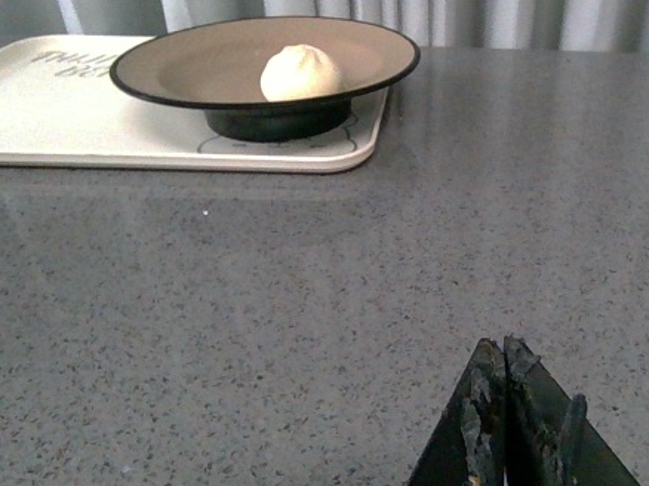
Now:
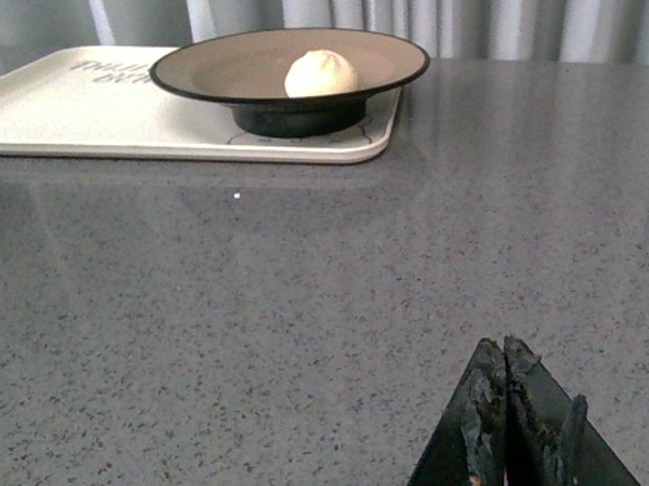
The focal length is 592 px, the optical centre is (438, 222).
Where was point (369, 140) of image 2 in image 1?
[354, 144]
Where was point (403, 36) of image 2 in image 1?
[392, 24]
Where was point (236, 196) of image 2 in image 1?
[204, 213]
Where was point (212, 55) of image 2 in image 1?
[182, 49]
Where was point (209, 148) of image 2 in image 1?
[176, 157]
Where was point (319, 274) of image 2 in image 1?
[293, 312]
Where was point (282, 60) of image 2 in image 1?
[260, 52]
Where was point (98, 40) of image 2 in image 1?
[64, 27]
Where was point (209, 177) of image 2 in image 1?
[176, 189]
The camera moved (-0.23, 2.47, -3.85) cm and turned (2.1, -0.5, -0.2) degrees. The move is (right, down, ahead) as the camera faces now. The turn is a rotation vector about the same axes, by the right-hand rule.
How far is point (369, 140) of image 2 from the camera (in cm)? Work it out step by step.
In image 1: (354, 144)
Lens distortion: small
With the camera's turn undone = (354, 144) rotated by (-2.1, 0.5, 0.2) degrees = (360, 166)
Disparity in y = 166 - 140 = 26 px
Pixels from centre = 166 - 222 = -56 px
Depth = (focal length * move down - pixels from centre * move ahead) / disparity = (592 * 2.47 - (-56) * (-3.85)) / 26 = (1462.24 - 215.6) / 26 = 1246.64 / 26 = 47.9 cm
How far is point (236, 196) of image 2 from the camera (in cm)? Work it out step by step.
In image 1: (204, 213)
Lens distortion: small
With the camera's turn undone = (204, 213) rotated by (-2.1, 0.5, 0.2) degrees = (210, 234)
Disparity in y = 234 - 196 = 38 px
Pixels from centre = 234 - 222 = 12 px
Depth = (focal length * move down - pixels from centre * move ahead) / disparity = (592 * 2.47 - 12 * (-3.85)) / 38 = (1462.24 - (-46.2)) / 38 = 1508.44 / 38 = 39.7 cm
